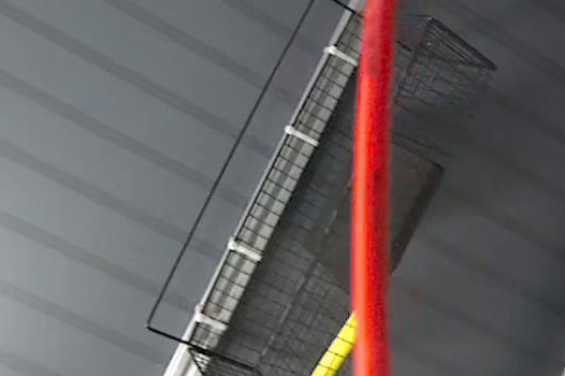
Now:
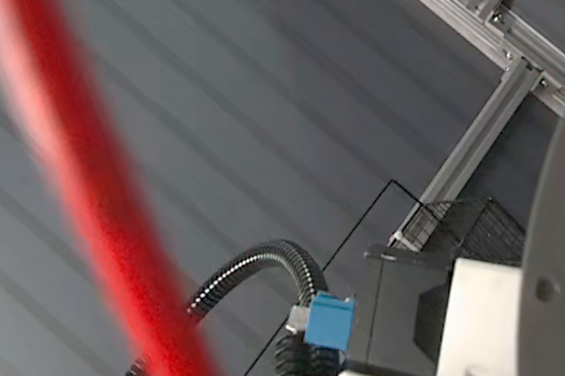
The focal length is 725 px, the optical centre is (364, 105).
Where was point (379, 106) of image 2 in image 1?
out of view
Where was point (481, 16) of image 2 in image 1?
out of view
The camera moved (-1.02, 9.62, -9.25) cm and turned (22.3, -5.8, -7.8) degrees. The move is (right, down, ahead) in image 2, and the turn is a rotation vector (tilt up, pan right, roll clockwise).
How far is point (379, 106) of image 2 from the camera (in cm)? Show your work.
In image 1: out of view, so can't triangulate
Depth by eye ≈ 87.4 cm
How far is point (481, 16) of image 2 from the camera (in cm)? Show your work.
In image 1: out of view, so can't triangulate
Depth by eye ≈ 90.3 cm
